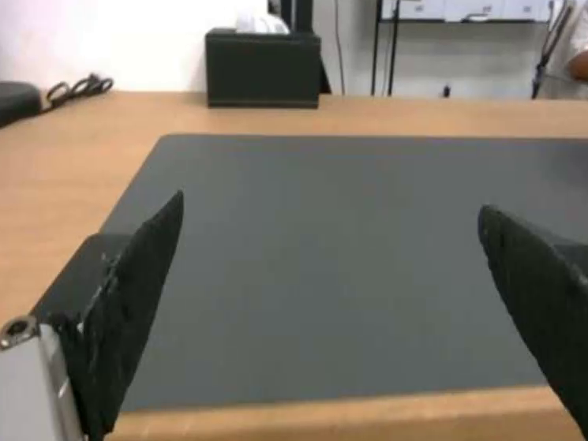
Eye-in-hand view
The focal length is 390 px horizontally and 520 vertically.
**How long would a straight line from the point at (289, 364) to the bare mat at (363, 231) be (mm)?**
roughly 144 millimeters

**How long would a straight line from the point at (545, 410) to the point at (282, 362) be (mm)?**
roughly 155 millimeters

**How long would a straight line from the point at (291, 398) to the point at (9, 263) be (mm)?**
roughly 235 millimeters

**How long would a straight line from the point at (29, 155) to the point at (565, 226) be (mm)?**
roughly 603 millimeters

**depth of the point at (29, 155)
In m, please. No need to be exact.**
roughly 0.47 meters

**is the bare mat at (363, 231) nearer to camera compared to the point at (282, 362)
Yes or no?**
no

